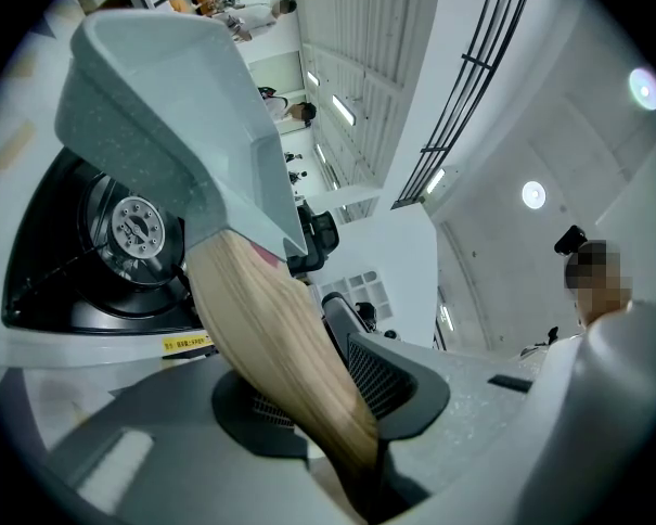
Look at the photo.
Tell me the distance between pixel (318, 207) and pixel (307, 232).
1) 321cm
2) 585cm
3) 97cm
4) 176cm
=> 4) 176cm
From pixel (375, 177), how far is pixel (446, 269)?
1) 404cm
2) 738cm
3) 1346cm
4) 2455cm
=> 1) 404cm
Please tell me the depth of pixel (330, 166) as seen from the camera.
1) 446cm
2) 671cm
3) 1010cm
4) 1520cm
=> 1) 446cm
Pixel (446, 269) and pixel (356, 263): which one is nearer to the camera?
1) pixel (446, 269)
2) pixel (356, 263)
=> 2) pixel (356, 263)
